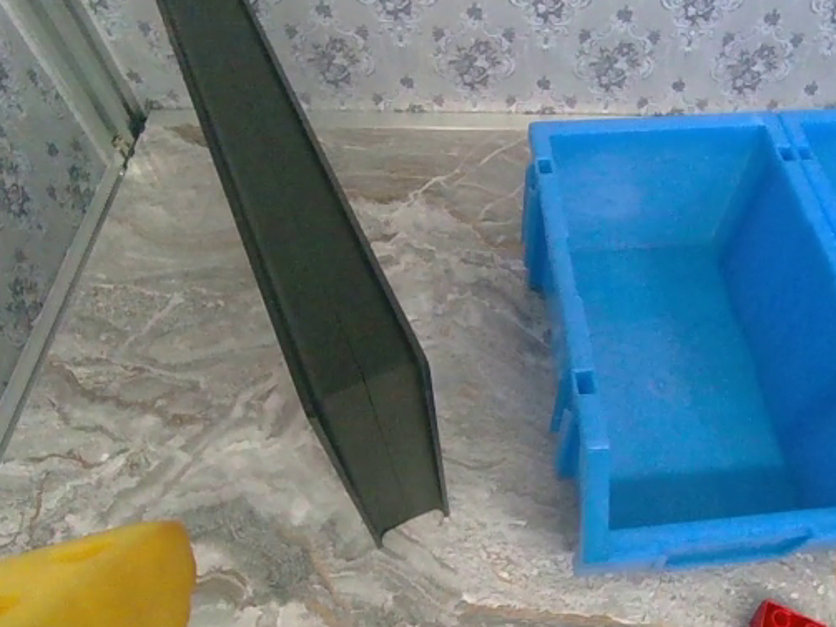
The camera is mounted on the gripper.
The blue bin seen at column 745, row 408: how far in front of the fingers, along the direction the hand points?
27.3 cm from the fingertips.
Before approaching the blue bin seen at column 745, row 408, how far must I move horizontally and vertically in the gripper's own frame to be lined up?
Move 14.7 cm right and 15.9 cm down.
